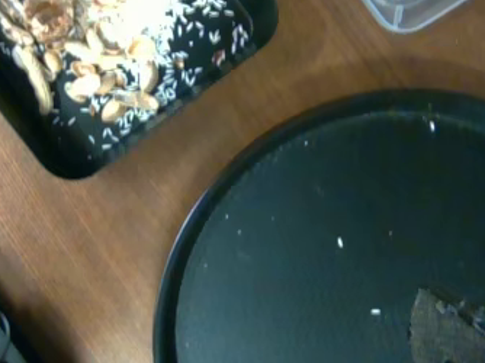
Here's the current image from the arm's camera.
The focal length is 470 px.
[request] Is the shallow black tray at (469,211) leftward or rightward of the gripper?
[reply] The shallow black tray at (469,211) is positioned to the gripper's right.
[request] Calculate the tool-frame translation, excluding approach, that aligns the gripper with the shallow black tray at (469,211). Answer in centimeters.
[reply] Aligning the claw with the shallow black tray at (469,211) in the gripper frame takes 21.7cm right and 12.9cm down.
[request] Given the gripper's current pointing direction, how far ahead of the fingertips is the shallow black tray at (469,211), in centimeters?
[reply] Moving straight along its axis, the tool tip reaches the level of the shallow black tray at (469,211) after 22.9cm.
